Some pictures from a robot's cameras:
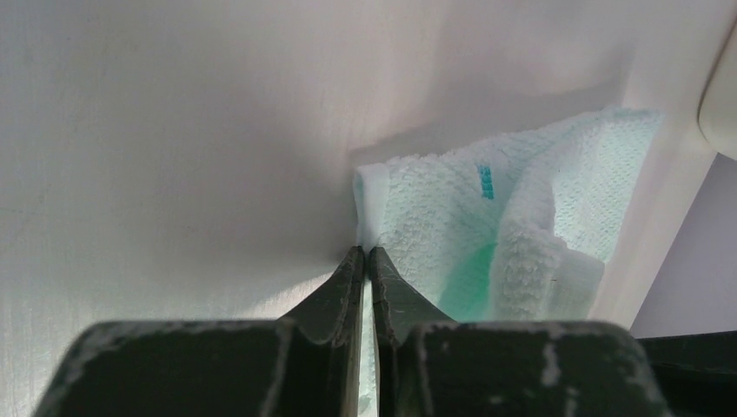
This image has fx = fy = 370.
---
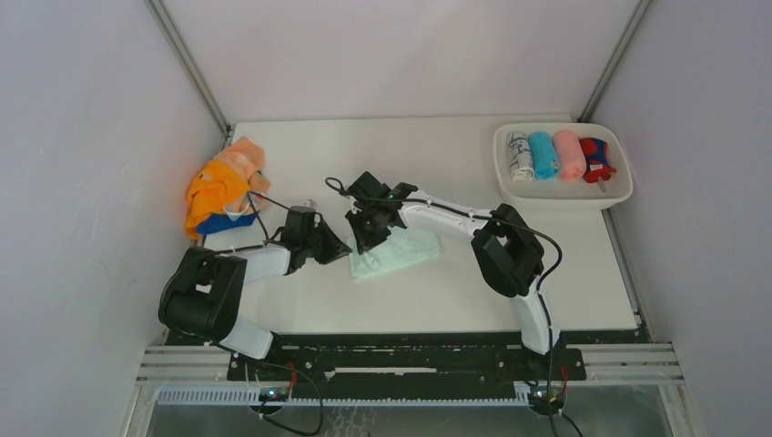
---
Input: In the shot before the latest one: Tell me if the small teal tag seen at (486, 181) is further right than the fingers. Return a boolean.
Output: True
